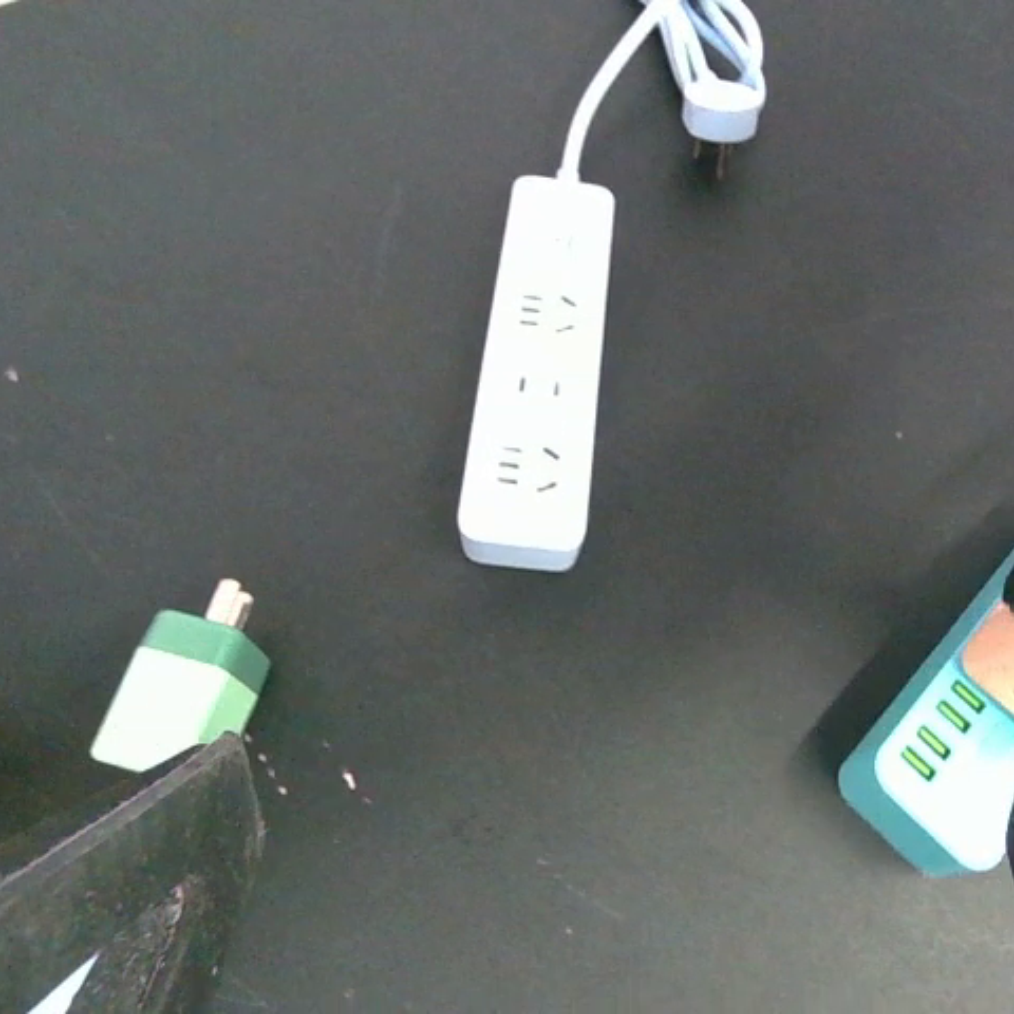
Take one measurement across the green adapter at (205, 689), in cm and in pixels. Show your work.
Physical size ≈ 4.1 cm
Edges: (134, 656), (252, 711)
Size in pixels = sqrt((252 - 134)^2 + (711 - 656)^2) = 130 px
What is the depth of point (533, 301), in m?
0.328
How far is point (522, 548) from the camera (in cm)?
28.7
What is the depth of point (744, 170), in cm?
41.7
